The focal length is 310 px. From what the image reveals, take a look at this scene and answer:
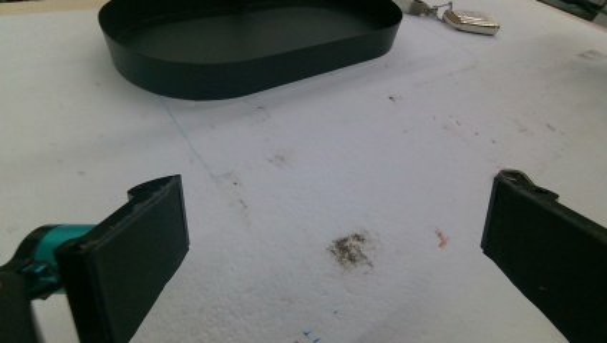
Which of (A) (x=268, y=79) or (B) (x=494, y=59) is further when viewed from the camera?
(B) (x=494, y=59)

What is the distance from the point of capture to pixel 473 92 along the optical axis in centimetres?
30.2

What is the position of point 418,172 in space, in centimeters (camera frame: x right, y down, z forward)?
(7.9, 0.0, 21.4)

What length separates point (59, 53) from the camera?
0.824 ft

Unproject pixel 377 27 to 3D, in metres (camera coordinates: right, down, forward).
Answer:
(0.087, -0.171, 0.368)

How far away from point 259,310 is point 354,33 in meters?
0.316

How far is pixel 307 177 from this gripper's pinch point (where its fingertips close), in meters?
0.084

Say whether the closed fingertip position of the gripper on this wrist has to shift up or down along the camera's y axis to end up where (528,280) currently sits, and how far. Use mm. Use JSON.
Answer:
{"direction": "down", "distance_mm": 20}

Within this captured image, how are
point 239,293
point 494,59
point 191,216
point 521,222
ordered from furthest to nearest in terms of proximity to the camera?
point 494,59 → point 191,216 → point 239,293 → point 521,222

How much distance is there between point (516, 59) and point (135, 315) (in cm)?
45.6

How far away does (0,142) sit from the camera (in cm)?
18.2

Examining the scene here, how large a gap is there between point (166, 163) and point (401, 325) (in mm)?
156

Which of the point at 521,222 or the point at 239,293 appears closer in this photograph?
the point at 521,222

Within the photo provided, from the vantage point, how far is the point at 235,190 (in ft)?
0.598

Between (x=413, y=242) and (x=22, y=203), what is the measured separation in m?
0.208

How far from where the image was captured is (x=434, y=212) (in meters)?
0.192

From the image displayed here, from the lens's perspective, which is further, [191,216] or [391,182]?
[391,182]

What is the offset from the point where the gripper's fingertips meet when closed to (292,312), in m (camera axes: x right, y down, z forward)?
(-0.015, 0.057, 0.027)

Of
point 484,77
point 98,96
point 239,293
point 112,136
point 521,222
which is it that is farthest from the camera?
point 484,77

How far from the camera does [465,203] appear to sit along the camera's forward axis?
201 millimetres

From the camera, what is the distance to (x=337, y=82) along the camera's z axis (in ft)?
0.917

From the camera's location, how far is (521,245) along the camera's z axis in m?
0.079

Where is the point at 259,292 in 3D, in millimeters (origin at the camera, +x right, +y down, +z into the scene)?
(-20, 56, 145)

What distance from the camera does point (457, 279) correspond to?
0.535 ft

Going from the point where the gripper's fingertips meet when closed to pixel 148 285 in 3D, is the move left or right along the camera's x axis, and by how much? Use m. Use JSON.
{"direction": "left", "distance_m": 0.046}

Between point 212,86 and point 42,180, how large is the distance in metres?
0.118

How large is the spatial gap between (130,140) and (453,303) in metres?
0.208
